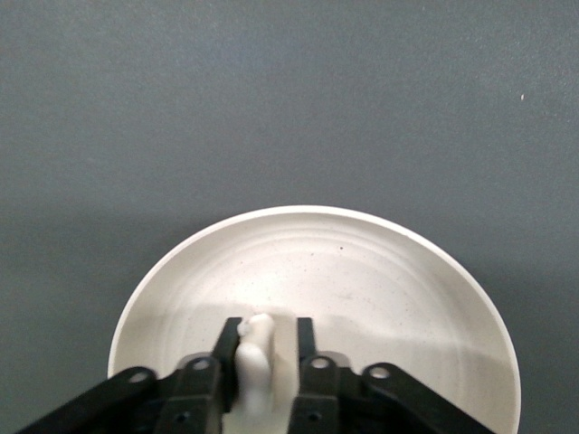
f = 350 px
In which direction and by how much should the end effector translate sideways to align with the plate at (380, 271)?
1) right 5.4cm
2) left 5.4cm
1
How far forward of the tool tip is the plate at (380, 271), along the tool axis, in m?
0.014m
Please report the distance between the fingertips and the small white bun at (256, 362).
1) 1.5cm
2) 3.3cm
2
